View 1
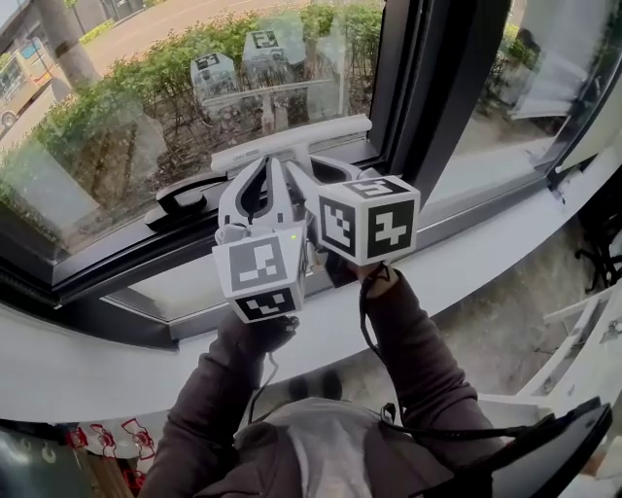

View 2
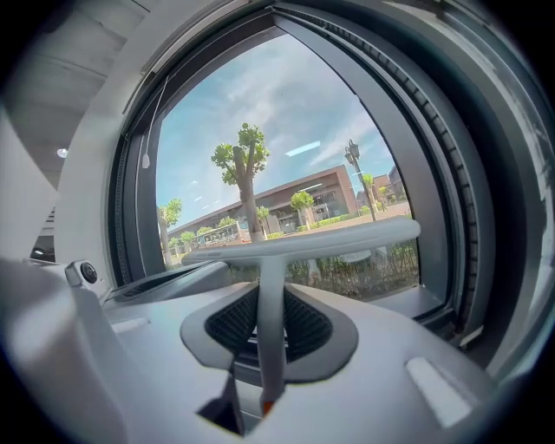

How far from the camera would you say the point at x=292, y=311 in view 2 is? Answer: 8.1 cm.
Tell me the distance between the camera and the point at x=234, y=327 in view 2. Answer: 6.7 cm.
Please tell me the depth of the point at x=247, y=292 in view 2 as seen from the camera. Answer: 8.0 cm.
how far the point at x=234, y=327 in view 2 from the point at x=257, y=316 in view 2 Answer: 2.6 cm.
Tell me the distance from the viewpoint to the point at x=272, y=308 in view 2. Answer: 8.7 cm.
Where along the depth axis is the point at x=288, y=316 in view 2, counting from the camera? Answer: 8.5 cm.
